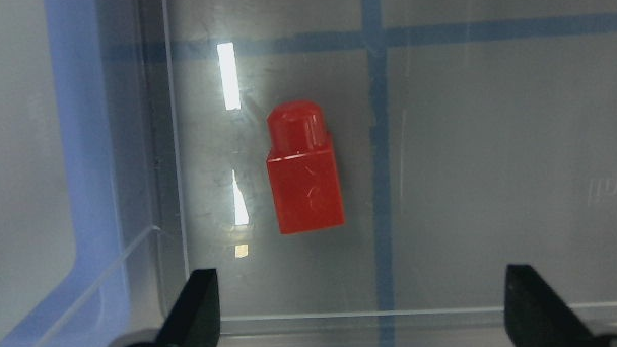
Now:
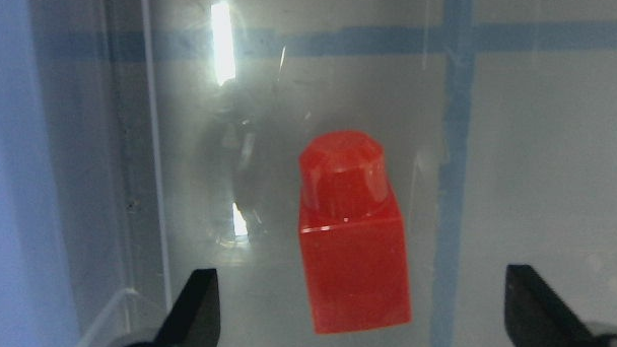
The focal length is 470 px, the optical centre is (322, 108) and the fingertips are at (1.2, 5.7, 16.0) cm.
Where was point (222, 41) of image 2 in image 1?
[216, 45]
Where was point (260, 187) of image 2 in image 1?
[245, 144]
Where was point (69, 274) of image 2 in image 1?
[118, 201]
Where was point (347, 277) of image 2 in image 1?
[299, 191]
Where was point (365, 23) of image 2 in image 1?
[309, 30]
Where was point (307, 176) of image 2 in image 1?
[272, 126]
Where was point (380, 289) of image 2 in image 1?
[320, 200]
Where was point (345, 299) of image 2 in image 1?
[298, 208]
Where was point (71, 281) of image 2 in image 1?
[119, 205]
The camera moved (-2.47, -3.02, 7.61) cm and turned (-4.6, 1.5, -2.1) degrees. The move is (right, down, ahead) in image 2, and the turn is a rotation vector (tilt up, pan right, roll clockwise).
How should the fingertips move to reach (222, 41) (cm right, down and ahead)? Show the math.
Match in image 1: (216, 45)
Lens distortion: small
With the camera's turn undone = (216, 45) rotated by (4.6, -1.5, 2.1) degrees = (204, 1)
Parallax in y = 1 − 41 = -40 px
Pixels from centre = 1 − 108 = -107 px
Depth = (focal length × move down − pixels from centre × move ahead) / parallax = (470 × (-3.02) − (-107) × 7.61) / (-40) = (-1419.4 − (-814.27)) / (-40) = -605.13 / (-40) = 15.1 cm
Right of the camera = (x − centre x) × depth / focal length = (222 − 322) × 15.1 / 470 = -3.2 cm
Down from the camera = (y − centre y) × depth / focal length = (41 − 108) × 15.1 / 470 = -2.2 cm
Offset = (right, down, depth) − fingertips = (-3.2, -2.2, 15.1) − (1.2, 5.7, 16.0) = (-4.4, -7.9, -0.9) cm
Between the fingers? no
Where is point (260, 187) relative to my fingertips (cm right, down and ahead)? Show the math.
Match in image 1: (245, 144)
Lens distortion: small
With the camera's turn undone = (245, 144) rotated by (4.6, -1.5, 2.1) degrees = (232, 103)
Parallax in y = 103 − 187 = -84 px
Pixels from centre = 103 − 108 = -5 px
Depth = (focal length × move down − pixels from centre × move ahead) / parallax = (470 × (-3.02) − (-5) × 7.61) / (-84) = (-1419.4 − (-38.05)) / (-84) = -1381.35 / (-84) = 16.4 cm
Right of the camera = (x − centre x) × depth / focal length = (260 − 322) × 16.4 / 470 = -2.2 cm
Down from the camera = (y − centre y) × depth / focal length = (187 − 108) × 16.4 / 470 = 2.8 cm
Offset = (right, down, depth) − fingertips = (-2.2, 2.8, 16.4) − (1.2, 5.7, 16.0) = (-3.4, -2.9, 0.4) cm
Between the fingers? no
